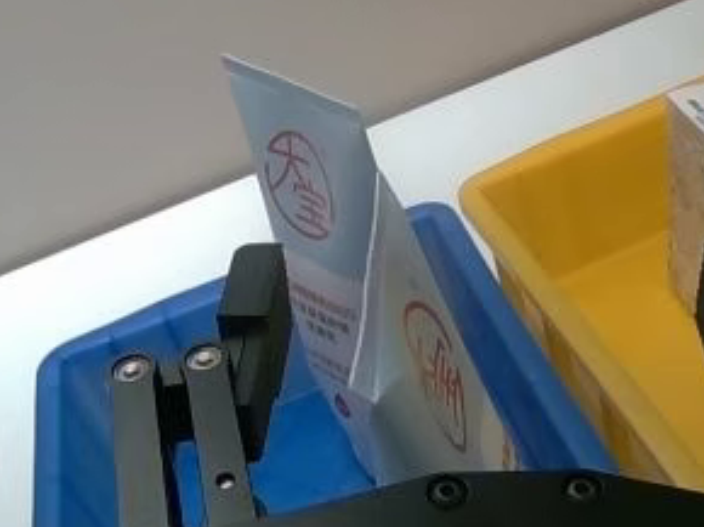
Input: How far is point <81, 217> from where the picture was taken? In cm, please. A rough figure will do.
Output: About 59 cm
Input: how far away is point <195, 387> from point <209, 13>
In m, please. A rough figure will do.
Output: About 0.42 m
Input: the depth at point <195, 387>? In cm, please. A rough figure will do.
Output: About 16 cm
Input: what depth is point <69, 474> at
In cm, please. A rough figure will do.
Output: About 36 cm
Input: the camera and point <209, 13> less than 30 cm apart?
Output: Nope
